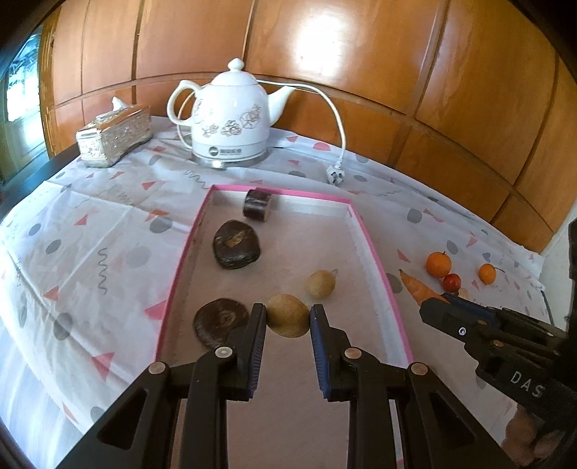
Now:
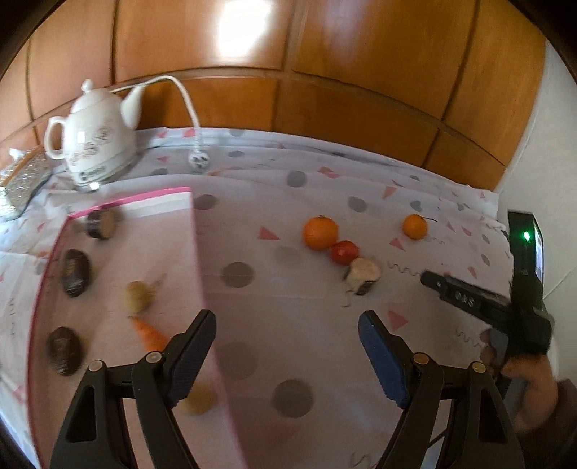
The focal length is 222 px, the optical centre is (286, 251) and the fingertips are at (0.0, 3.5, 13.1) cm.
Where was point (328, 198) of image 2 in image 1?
[435, 237]
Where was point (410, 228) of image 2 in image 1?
[484, 274]
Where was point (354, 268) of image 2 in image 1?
[460, 294]
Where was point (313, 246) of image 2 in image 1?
[433, 274]
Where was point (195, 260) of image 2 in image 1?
[376, 265]
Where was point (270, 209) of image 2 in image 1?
[400, 237]
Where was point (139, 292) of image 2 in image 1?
[330, 280]
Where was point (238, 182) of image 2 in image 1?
[375, 206]
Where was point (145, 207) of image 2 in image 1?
[300, 204]
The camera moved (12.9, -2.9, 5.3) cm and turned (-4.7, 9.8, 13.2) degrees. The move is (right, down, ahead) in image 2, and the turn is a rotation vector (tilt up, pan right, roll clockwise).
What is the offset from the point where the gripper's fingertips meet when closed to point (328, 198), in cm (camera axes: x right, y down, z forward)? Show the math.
Same point in image 1: (435, 237)
Lens distortion: too large to triangulate
Depth ≈ 31.6 cm
Right of the camera ≈ 6.2 cm
Down from the camera ≈ -7.8 cm
Offset = (right, down, depth) − fingertips = (6.2, -7.8, 31.6) − (0.0, 3.5, 13.1) = (6.2, -11.3, 18.5) cm
Would closing now pinch that exact spot? no
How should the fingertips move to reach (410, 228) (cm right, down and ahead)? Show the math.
Same point in image 1: (484, 274)
Lens distortion: too large to triangulate
Depth ≈ 29.3 cm
Right of the camera ≈ 18.5 cm
Down from the camera ≈ -3.3 cm
Offset = (right, down, depth) − fingertips = (18.5, -3.3, 29.3) − (0.0, 3.5, 13.1) = (18.5, -6.8, 16.2) cm
Would closing now pinch that exact spot? no
